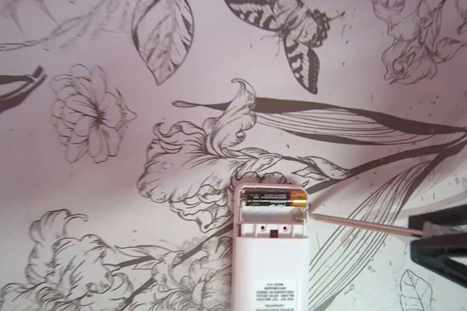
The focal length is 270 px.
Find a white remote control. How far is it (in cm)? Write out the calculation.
Position in the image: (267, 282)
Edge pixels: (232, 283), (307, 285)
Size in the image = √((307 − 232)² + (285 − 283)²) = 75 px
True size ≈ 5.3 cm
Depth = focal length × true size ÷ size in the image = 270 × 5.3 ÷ 75 = 19.1 cm
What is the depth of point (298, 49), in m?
0.208
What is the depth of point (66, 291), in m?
0.184
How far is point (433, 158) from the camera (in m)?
0.218
